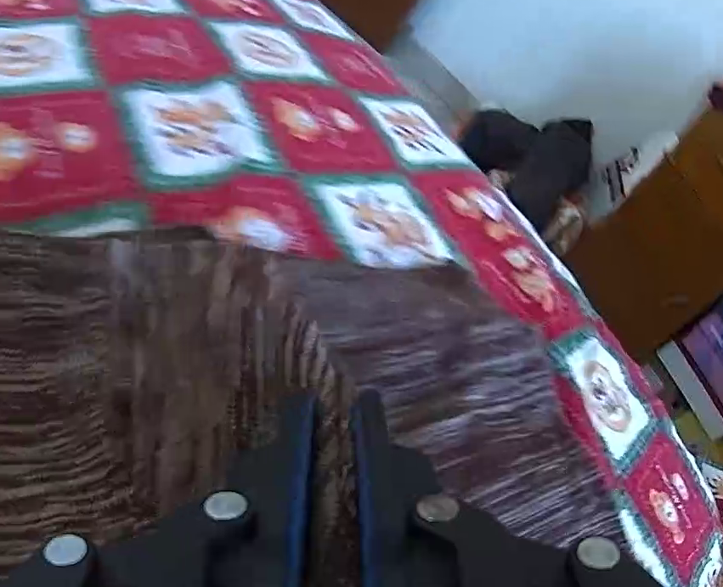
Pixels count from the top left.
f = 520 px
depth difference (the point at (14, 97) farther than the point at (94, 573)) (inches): 6.4
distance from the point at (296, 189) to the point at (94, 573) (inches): 9.7
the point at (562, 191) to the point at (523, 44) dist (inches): 29.5
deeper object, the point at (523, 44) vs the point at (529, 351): point at (523, 44)
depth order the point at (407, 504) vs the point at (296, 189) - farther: point at (296, 189)
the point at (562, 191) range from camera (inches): 51.6
